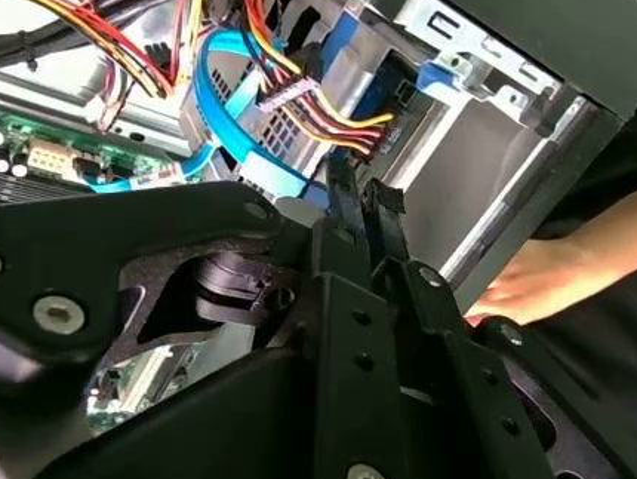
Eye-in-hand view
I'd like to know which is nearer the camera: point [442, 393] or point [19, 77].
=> point [442, 393]
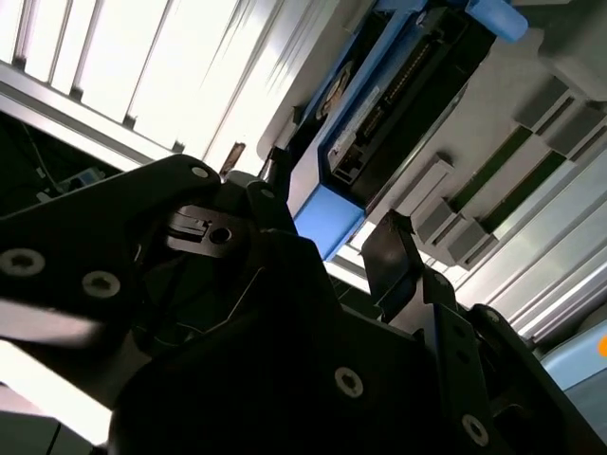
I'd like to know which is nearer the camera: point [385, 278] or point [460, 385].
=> point [460, 385]
